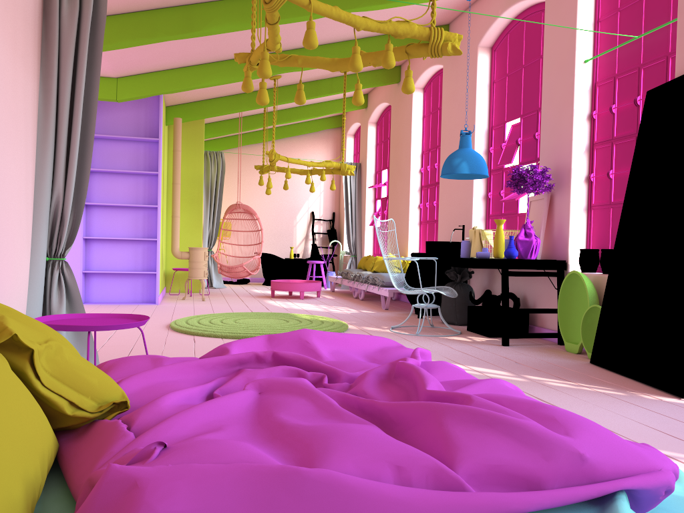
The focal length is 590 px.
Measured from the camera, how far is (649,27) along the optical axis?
504 cm

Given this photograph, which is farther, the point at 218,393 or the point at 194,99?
the point at 194,99

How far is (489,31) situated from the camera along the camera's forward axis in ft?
24.2

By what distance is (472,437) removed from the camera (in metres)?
1.52

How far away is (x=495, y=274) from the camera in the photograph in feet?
23.1

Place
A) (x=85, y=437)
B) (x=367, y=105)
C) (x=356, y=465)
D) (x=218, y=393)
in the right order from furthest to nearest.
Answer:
1. (x=367, y=105)
2. (x=218, y=393)
3. (x=85, y=437)
4. (x=356, y=465)

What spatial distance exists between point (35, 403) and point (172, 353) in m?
3.34

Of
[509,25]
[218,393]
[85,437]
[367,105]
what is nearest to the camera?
[85,437]

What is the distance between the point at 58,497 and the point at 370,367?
46.4 inches

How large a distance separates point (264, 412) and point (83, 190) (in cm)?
279

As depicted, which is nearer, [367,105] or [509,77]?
[509,77]

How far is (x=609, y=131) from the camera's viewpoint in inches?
216

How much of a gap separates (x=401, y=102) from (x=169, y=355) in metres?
7.20

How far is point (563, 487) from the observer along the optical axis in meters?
1.52

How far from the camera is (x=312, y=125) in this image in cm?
1420

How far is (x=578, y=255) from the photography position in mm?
5740

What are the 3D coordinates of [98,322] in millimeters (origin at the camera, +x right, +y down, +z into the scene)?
(-1343, 329, 3268)

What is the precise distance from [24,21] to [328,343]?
263 centimetres

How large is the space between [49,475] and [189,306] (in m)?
6.74

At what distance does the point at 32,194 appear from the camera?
3695mm

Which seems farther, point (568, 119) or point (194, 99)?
point (194, 99)

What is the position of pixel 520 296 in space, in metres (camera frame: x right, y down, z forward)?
(1.96, 0.37, 6.53)

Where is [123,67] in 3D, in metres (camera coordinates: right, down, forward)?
(-2.61, -2.35, 7.08)
